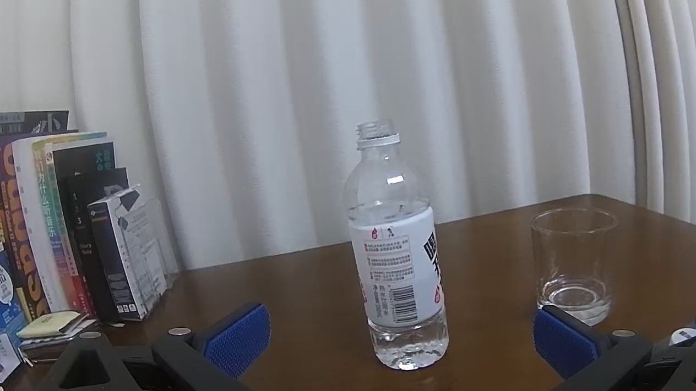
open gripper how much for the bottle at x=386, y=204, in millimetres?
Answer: From the image, the width of the bottle at x=386, y=204 is estimated at 55 millimetres.
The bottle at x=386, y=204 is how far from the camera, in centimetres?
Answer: Measured from the camera, the bottle at x=386, y=204 is 26.2 centimetres away.
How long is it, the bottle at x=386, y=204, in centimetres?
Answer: The physical length of the bottle at x=386, y=204 comes to roughly 18.0 centimetres.
